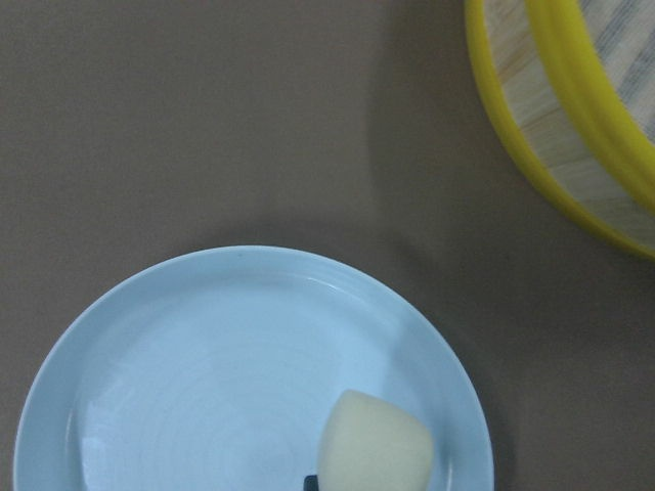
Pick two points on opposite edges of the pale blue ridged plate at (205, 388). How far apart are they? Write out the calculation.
True span: about 15.9 cm
Edges: (40, 368), (463, 368)
Apparent span = 463 - 40 = 423 px
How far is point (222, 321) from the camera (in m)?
0.197
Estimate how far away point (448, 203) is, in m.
0.197
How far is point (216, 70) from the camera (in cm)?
19.7
